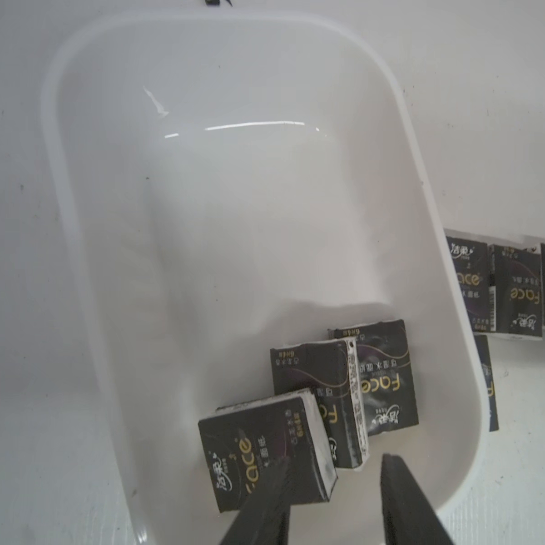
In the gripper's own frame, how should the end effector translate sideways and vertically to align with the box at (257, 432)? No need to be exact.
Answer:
left by 3 centimeters / down by 5 centimeters
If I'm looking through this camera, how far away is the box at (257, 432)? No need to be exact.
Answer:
16 centimeters
